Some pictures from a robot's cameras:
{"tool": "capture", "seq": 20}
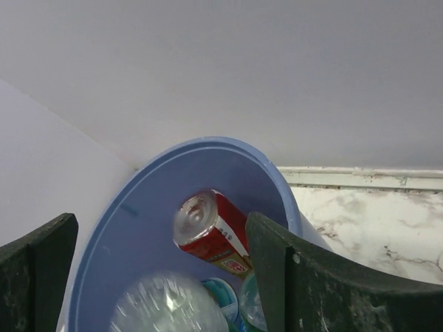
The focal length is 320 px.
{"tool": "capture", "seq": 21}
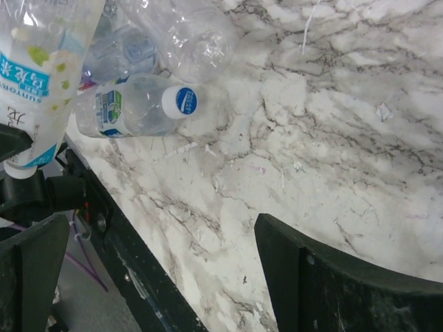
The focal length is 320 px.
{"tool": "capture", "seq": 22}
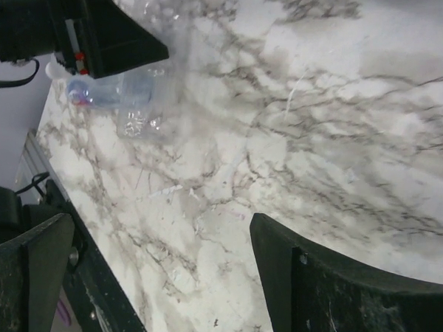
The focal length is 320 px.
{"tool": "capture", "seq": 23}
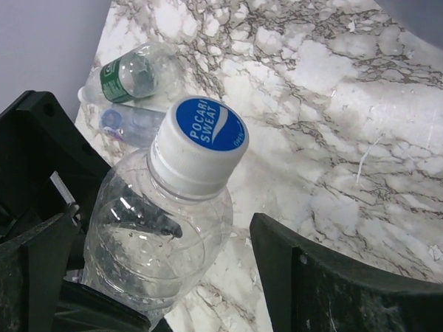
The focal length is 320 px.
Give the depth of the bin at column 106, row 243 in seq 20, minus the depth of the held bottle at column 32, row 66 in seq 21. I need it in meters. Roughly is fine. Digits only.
0.16
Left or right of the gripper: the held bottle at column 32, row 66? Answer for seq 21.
left
